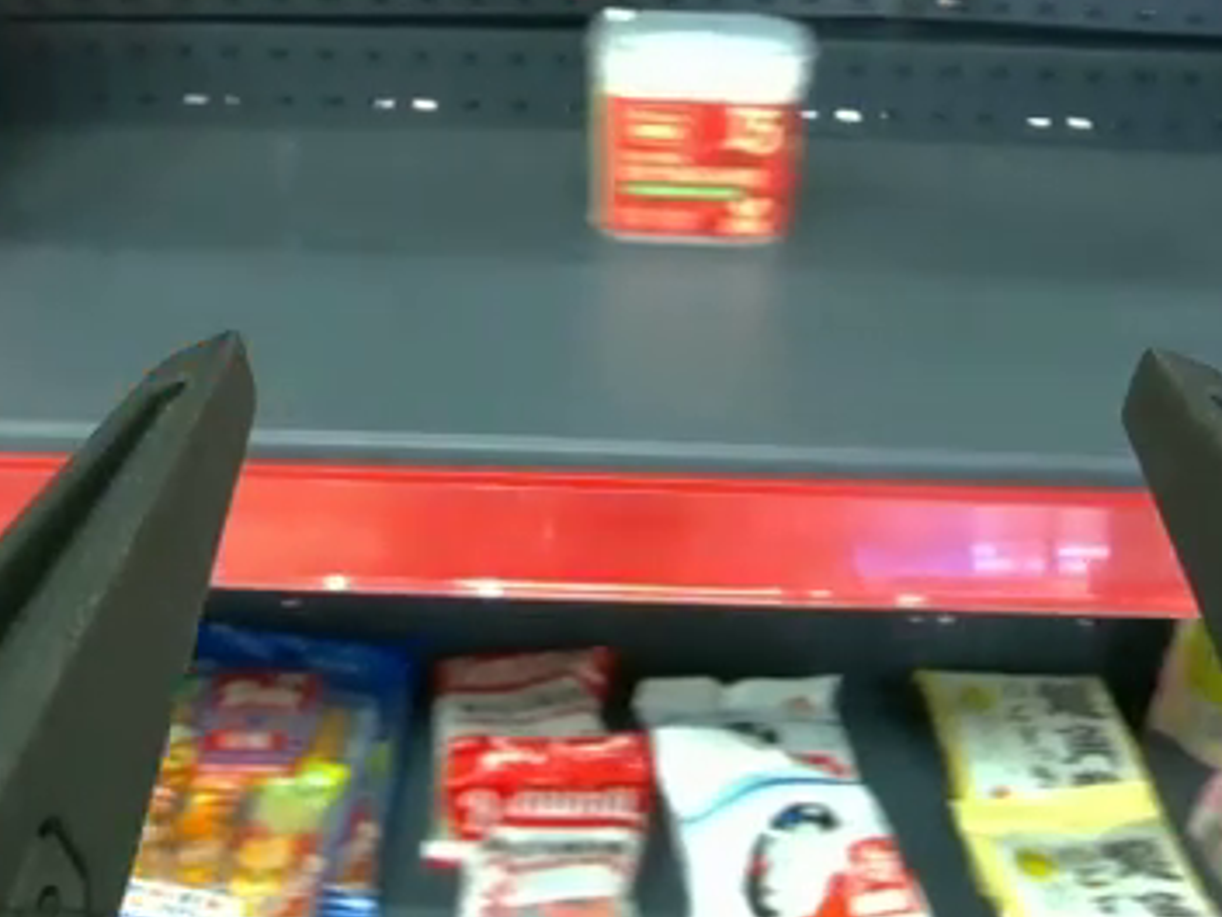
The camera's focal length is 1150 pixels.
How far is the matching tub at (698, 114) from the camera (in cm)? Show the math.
Physical size ≈ 9.5 cm
Edge pixels: (693, 243), (702, 13)
Size in the image = sqrt((702 - 693)^2 + (243 - 13)^2) = 230 px
Depth = focal length * physical size / size in the image = 1150 * 9.5 / 230 = 47.5 cm
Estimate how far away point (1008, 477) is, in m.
0.36
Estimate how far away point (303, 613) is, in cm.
80.5
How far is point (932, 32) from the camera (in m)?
0.60
